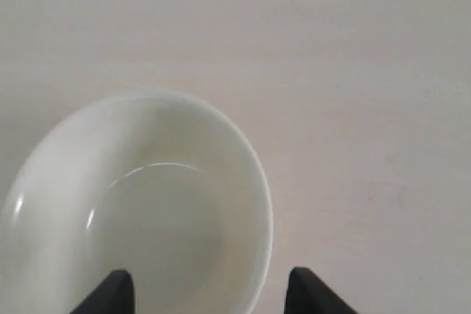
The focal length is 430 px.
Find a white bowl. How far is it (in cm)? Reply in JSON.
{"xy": [146, 185], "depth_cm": 23.6}
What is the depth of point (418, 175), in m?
0.20
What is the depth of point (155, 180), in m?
0.23
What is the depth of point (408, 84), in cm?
20.6
